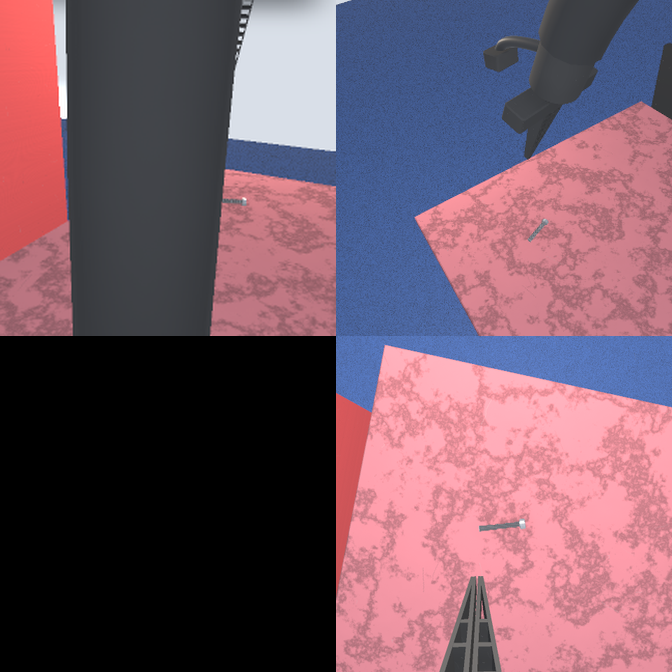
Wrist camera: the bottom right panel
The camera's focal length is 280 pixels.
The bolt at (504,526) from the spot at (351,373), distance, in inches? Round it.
51 inches
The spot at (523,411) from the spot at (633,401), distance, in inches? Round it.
5 inches
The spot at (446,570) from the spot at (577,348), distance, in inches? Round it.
49 inches
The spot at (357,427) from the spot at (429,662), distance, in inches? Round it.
31 inches
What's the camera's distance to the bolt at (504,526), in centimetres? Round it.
34 centimetres
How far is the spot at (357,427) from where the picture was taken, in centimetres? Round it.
87 centimetres
